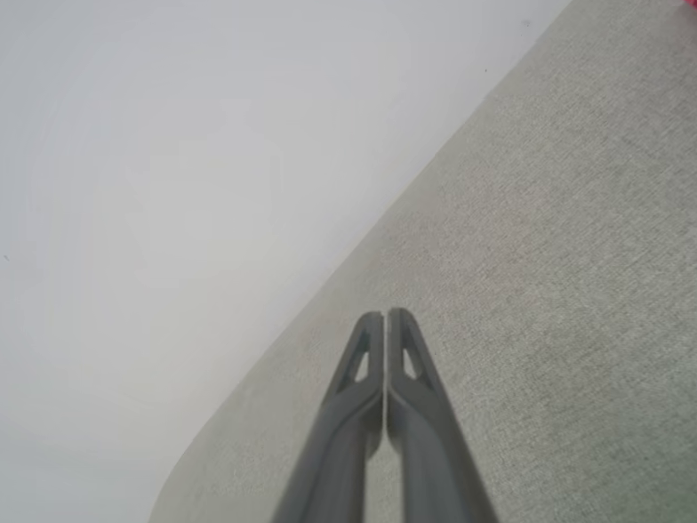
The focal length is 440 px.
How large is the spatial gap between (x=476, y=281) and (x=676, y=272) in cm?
10.0

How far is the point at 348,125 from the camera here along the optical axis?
549 millimetres

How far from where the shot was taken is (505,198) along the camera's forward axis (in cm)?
24.9

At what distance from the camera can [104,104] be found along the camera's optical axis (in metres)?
0.50

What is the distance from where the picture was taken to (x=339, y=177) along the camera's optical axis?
583 mm

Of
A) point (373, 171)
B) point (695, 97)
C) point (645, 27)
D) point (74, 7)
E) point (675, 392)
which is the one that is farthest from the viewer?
point (373, 171)

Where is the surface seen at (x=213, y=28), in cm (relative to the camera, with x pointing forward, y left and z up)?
(48.1, 14.8, 25.6)

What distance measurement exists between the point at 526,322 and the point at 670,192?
7.8 centimetres

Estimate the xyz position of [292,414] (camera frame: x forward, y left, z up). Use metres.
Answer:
(0.357, 0.043, -0.122)

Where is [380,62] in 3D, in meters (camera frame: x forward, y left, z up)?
(0.514, -0.040, 0.237)

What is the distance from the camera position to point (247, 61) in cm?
50.2

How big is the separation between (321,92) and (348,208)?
0.16 metres

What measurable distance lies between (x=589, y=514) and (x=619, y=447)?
0.079 ft

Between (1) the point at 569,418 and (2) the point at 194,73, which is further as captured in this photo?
(2) the point at 194,73

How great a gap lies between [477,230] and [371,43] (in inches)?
13.56

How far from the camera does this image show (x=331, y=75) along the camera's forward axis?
51.8cm

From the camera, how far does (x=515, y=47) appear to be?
1.657 feet

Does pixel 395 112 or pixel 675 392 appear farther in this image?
pixel 395 112

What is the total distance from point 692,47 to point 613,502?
0.20 meters

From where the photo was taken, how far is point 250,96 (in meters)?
0.52

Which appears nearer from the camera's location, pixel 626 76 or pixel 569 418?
pixel 569 418

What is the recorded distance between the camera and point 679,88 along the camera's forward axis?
0.18m

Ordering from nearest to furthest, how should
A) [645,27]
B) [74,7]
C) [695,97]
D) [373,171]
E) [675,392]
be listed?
1. [675,392]
2. [695,97]
3. [645,27]
4. [74,7]
5. [373,171]
